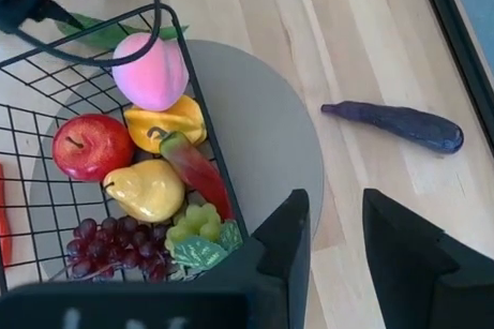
**Question:** Before grasping the eggplant, should you move the gripper right? Answer yes or no.
**Answer:** yes

**Question:** How far does the arm still need to advance before the fingertips are even with the eggplant in millimetres?
**Answer:** 280

